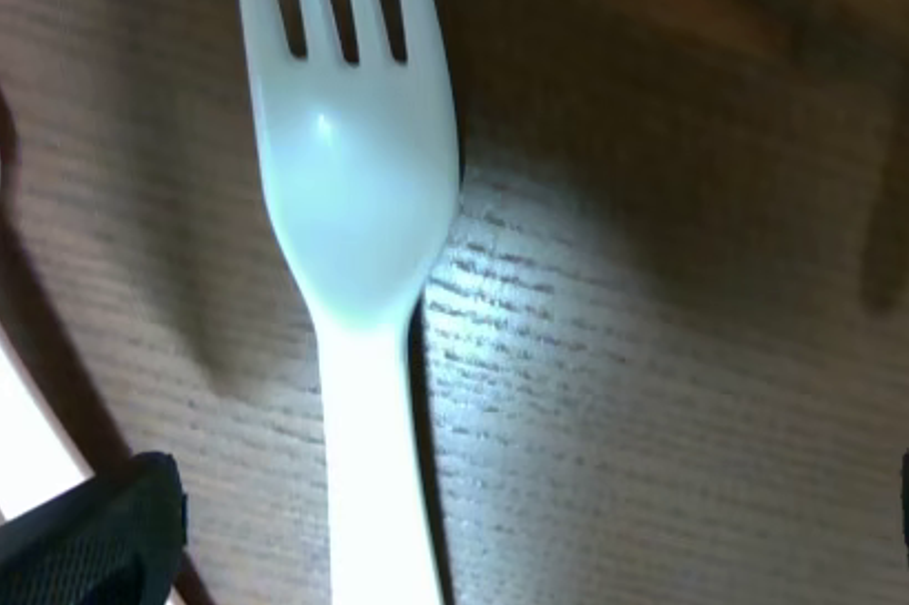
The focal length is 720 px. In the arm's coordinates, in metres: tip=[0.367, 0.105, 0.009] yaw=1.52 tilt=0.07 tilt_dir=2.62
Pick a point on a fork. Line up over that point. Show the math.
Fork: pixel (355, 118)
Where the gripper would land: (549, 386)
Error right in the picture ≈ -0.025 m
Error up in the picture ≈ 0.045 m
Picture right, in the arm's axes = (cos(yaw), sin(yaw)) = (cos(1.52), sin(1.52)) = (0.051, 0.999)
Picture up, in the arm's axes = (-sin(yaw), cos(yaw)) = (-0.999, 0.051)
Move = error right × picture right + error up × picture up = -0.025 × (0.051, 0.999) + 0.045 × (-0.999, 0.051) = (-0.046, -0.023) m
Goal = tip + move = (0.367, 0.105) + (-0.046, -0.023) = (0.321, 0.082) m
Length of the move = √((-0.046)² + (-0.023)²) = 0.051 m
Lined up before the move (within 0.02 m)? 0.051 ≥ 0.02, so no
